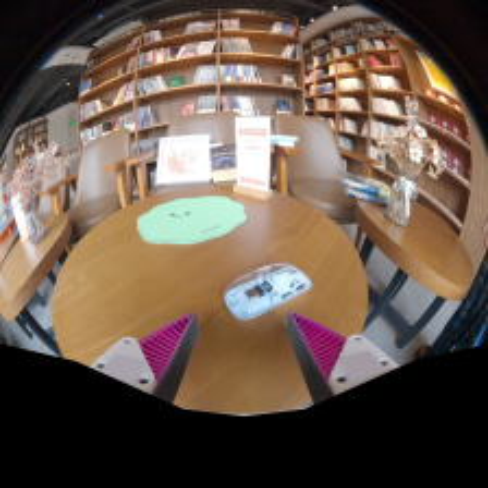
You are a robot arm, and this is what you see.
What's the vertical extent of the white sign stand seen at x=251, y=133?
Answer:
around 7.8 inches
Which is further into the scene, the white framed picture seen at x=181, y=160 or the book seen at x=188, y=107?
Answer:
the book
